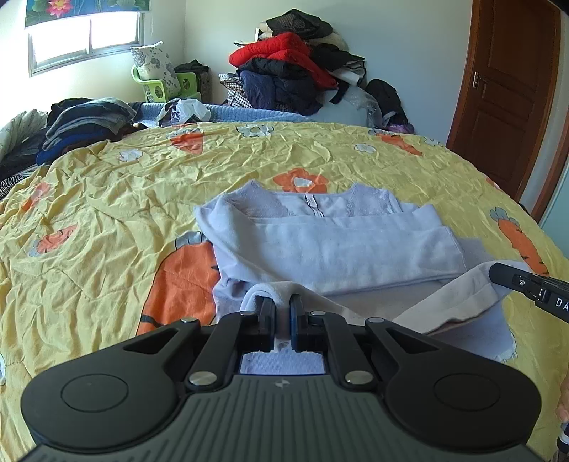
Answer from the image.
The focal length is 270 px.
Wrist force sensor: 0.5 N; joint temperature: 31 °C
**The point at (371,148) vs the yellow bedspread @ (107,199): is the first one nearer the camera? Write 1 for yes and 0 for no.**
0

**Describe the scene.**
A bedroom is seen from above a bed with a floral cover, where a light bluish-grey long-sleeved garment is spread out. Black gripper parts hold bits of the fabric in the foreground. Piles of clothes, a window and a door are in the background.

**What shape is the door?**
The door is a tall rectangle.

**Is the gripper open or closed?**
The gripper in front looks closed, with its fingertips together on the fabric.

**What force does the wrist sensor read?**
The wrist force sensor reads 0.5 N.

